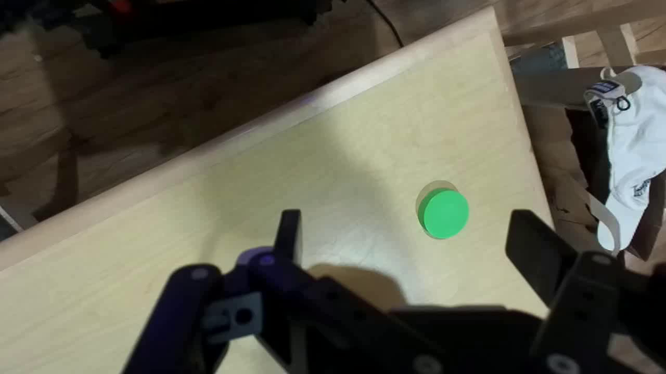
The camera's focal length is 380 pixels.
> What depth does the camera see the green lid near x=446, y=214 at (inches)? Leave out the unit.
20.9
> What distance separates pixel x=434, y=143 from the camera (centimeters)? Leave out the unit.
52.0
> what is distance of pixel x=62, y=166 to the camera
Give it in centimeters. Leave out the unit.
110.3
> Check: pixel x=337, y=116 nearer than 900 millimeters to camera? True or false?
true
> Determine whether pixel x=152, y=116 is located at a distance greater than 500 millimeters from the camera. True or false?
true
